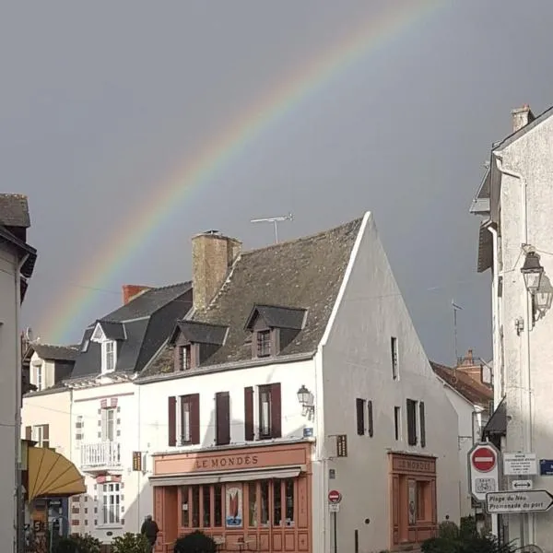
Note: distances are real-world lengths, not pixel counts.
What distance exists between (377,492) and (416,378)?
652cm

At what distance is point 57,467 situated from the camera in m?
27.8

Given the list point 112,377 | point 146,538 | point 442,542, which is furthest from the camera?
point 112,377

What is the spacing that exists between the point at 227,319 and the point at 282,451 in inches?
298

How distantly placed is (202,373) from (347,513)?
26.6 ft

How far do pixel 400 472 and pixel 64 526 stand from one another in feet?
48.5

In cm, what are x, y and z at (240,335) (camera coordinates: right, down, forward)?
(-144, 236, 4444)

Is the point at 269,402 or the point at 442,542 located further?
the point at 269,402

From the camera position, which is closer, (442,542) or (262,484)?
(442,542)

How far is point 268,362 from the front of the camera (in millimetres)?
41344

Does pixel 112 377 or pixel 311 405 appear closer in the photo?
pixel 311 405

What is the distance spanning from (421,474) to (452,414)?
14.9 ft

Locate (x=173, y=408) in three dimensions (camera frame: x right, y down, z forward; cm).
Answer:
(-411, 529, 4484)

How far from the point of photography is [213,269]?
48625 mm

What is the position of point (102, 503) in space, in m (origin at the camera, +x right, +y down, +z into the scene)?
(-7.27, 9.50, 46.88)

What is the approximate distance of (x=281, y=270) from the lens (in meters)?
46.6

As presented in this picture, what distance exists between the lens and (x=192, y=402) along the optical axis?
44.3m

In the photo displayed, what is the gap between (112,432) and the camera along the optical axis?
47219mm

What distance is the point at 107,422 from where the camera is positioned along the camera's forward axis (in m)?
47.5

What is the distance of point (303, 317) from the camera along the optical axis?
42469 mm

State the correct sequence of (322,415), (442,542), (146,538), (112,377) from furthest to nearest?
(112,377)
(322,415)
(146,538)
(442,542)

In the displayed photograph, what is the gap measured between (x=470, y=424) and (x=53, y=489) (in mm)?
36452

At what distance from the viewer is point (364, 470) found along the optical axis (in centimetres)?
4150
